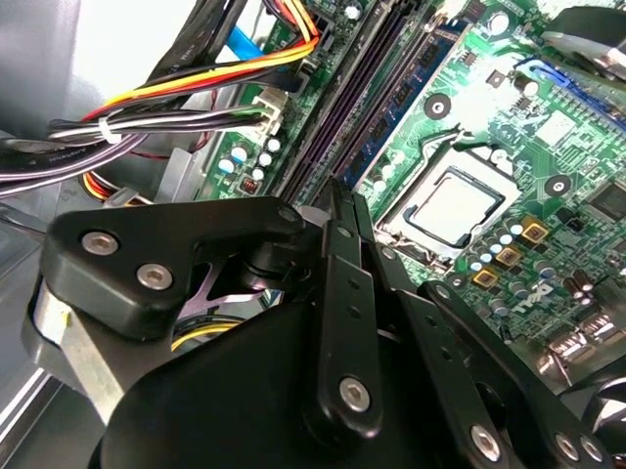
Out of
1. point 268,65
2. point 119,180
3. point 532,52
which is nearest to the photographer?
point 268,65

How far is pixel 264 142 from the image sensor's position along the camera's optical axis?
185 millimetres

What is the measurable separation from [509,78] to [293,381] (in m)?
0.16

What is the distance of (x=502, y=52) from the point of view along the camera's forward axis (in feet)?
0.53

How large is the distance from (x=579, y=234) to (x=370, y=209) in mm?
112

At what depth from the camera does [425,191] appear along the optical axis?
0.638ft

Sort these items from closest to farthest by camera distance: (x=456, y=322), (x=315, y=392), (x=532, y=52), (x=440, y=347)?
(x=315, y=392) < (x=440, y=347) < (x=456, y=322) < (x=532, y=52)

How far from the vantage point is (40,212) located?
176 mm

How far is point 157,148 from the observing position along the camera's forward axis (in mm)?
216

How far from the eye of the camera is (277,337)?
79 mm

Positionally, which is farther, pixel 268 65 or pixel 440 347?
pixel 268 65

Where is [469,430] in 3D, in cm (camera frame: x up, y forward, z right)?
(-3.5, 6.7, 2.8)

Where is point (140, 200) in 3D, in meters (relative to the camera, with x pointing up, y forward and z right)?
(0.016, 0.202, -0.090)

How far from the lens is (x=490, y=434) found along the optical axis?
0.226 ft

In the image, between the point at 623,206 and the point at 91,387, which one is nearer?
the point at 91,387

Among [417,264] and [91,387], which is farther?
[417,264]

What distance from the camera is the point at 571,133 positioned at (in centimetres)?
17.6

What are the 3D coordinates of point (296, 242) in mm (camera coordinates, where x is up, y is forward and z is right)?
(-3, 117, -4)

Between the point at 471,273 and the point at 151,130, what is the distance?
0.18m

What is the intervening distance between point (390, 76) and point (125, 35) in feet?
0.43

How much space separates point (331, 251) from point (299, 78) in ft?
0.26

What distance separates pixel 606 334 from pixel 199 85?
0.855 ft

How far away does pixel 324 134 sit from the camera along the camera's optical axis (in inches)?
7.17
